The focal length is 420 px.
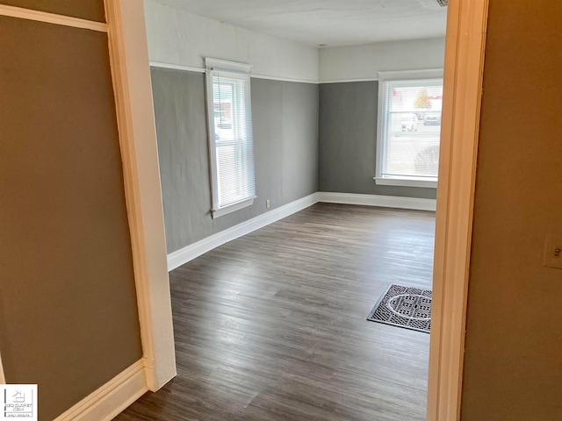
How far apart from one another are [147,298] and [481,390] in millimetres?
1665

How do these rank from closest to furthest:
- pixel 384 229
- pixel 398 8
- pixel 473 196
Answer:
1. pixel 473 196
2. pixel 398 8
3. pixel 384 229

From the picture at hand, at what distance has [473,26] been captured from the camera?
4.44ft

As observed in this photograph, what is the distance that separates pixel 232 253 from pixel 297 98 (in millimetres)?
2990

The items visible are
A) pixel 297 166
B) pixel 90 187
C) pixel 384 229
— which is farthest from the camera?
pixel 297 166

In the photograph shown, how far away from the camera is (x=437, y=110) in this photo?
651 cm

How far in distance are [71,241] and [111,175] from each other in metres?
0.37

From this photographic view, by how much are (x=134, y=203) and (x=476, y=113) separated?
5.35ft

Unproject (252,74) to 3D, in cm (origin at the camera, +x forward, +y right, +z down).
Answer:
(545, -37, -178)

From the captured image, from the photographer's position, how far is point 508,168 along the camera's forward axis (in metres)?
1.41

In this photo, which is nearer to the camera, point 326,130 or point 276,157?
point 276,157

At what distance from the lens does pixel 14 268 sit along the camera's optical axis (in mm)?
1716

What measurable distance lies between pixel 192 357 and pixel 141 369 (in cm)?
44

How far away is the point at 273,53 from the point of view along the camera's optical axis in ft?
19.3

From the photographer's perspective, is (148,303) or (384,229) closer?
(148,303)

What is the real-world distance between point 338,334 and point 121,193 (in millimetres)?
1791

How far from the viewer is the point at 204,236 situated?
16.0ft

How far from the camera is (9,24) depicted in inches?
64.1

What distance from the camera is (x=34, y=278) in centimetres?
179

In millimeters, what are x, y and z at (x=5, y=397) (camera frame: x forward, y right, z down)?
(1724, -1136, 773)

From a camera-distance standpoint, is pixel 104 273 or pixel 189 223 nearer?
pixel 104 273

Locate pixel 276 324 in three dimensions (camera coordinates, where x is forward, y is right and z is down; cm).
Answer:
(317, -4, 86)

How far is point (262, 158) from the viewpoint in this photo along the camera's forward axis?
589 cm
